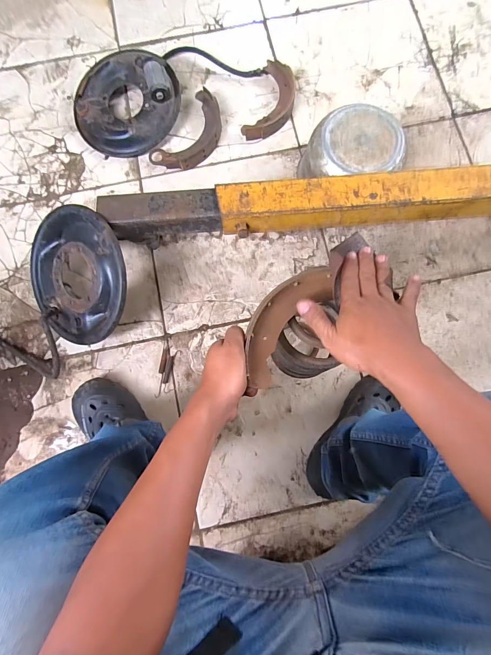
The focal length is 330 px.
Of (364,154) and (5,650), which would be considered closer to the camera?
(5,650)

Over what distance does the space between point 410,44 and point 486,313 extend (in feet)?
2.36

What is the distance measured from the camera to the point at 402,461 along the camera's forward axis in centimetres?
43.8

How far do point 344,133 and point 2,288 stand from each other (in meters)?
0.83

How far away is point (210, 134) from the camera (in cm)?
78.6

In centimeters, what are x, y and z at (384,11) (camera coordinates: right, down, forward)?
(36.8, -84.0, 86.7)

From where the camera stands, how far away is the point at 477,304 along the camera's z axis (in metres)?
0.74

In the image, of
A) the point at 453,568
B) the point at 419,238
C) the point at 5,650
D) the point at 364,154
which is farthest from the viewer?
the point at 419,238

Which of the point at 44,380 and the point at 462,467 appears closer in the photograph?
the point at 462,467

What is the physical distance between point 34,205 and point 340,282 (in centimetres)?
79.0

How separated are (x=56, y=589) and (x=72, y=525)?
0.165 ft

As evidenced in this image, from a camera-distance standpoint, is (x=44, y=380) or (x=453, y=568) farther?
(x=44, y=380)

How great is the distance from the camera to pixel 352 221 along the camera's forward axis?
0.64 m

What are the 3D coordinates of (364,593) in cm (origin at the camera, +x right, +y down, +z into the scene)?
(11.3, 25.2, 30.9)

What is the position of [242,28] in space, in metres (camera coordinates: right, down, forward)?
(-0.009, -0.800, 0.871)

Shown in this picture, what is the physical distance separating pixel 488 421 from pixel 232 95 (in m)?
0.91

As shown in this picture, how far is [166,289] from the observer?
75.2 centimetres

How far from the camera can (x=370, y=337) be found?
0.33m

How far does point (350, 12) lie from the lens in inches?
34.21

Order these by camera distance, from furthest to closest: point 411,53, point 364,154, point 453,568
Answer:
1. point 411,53
2. point 364,154
3. point 453,568

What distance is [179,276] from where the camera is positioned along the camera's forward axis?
755 millimetres

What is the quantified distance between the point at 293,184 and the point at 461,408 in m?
0.48

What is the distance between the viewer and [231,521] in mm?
655
